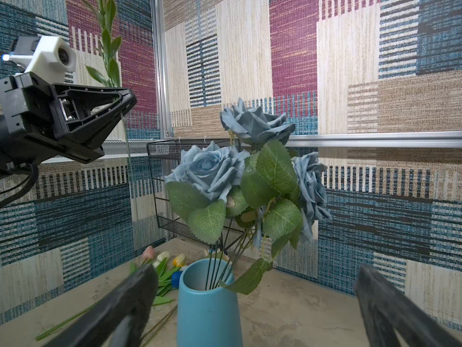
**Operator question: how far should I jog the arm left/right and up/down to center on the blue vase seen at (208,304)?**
5.4 centimetres to the left, 16.4 centimetres down

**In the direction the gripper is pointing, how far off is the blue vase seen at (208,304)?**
8.6 centimetres

